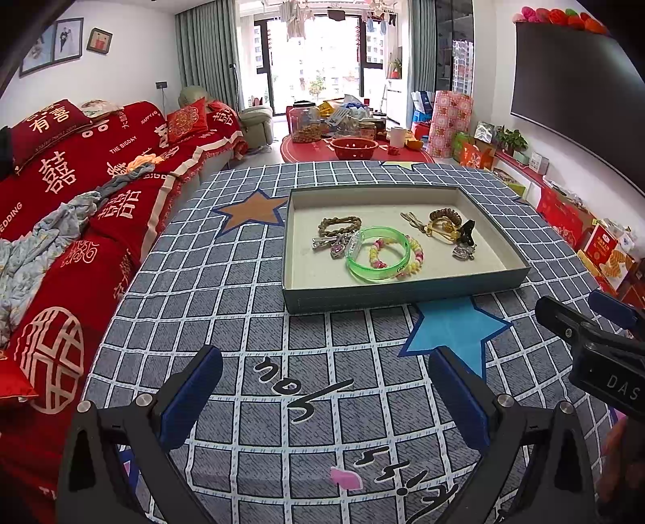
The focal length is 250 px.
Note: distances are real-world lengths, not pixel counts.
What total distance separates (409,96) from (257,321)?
3628mm

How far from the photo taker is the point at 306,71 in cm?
335.0

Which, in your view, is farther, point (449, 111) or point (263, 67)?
point (263, 67)

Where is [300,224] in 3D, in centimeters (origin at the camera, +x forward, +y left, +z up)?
(35.0, 3.6, 7.3)

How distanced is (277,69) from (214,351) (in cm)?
500.7

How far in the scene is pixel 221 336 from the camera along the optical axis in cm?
22.2

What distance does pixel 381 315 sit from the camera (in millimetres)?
235

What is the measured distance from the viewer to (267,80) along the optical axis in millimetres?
3408

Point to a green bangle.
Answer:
[379,260]

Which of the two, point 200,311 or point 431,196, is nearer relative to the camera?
point 200,311

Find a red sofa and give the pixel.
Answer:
[35,190]

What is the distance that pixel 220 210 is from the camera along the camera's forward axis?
1.325 ft

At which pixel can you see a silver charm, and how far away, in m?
(463,252), 0.287 m

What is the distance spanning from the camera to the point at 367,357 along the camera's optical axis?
0.667 feet

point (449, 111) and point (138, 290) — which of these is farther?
point (449, 111)

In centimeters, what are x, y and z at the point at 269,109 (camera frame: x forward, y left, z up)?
(244.8, 66.6, 199.6)

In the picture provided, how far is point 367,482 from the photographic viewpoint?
0.420ft

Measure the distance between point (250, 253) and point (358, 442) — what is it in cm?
25.0

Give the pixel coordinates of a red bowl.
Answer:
(353, 147)

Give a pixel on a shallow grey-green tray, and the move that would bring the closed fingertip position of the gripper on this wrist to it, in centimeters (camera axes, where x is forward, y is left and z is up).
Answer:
(403,296), offset (10.3, -7.6, 1.5)

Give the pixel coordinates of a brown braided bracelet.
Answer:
[338, 226]

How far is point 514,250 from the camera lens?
256 mm

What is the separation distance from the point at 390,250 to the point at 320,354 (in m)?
0.156
